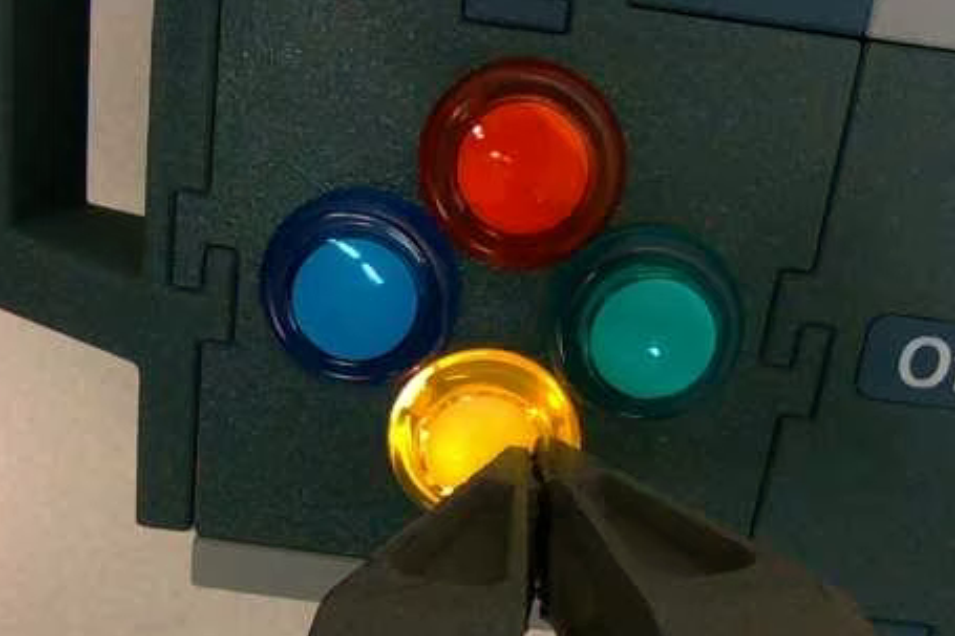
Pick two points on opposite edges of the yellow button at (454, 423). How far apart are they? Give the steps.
Real size ≈ 3.1 cm
Opposite edges: (389, 450), (561, 382)
Size in the image = √((561 - 389)² + (450 - 382)²) = 185 px
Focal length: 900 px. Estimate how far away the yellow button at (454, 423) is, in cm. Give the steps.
Depth = focal length · real size / size in the image = 900 · 3.1 / 185 = 15.1 cm
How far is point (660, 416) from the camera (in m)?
0.148
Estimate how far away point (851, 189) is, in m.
0.141
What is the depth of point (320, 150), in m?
0.141
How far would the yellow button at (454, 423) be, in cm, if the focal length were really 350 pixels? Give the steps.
Depth = focal length · real size / size in the image = 350 · 3.1 / 185 = 5.9 cm
